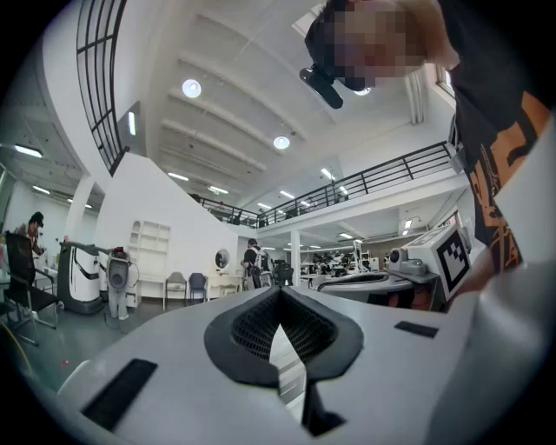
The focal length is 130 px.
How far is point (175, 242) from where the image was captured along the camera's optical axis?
278.2 centimetres

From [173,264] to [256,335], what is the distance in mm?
3706

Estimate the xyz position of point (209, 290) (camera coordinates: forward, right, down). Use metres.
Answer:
(3.060, -1.838, 1.854)

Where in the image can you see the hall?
[252, 261]

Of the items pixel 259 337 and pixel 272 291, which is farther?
pixel 272 291

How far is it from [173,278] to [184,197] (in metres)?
2.195

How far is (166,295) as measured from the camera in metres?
2.250

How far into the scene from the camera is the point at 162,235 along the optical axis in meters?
2.547

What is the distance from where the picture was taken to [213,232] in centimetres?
374.2

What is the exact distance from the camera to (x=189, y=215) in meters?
3.265

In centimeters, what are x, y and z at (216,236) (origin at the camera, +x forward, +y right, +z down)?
(380.1, -188.6, 45.1)

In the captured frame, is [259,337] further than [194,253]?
No

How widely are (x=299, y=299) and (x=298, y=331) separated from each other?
0.083ft

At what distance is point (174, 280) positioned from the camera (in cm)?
251.3

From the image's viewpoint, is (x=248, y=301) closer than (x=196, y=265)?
Yes

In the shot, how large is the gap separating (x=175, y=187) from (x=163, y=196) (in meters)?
0.462

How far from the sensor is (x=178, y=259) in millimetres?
2742

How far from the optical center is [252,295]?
0.090 metres
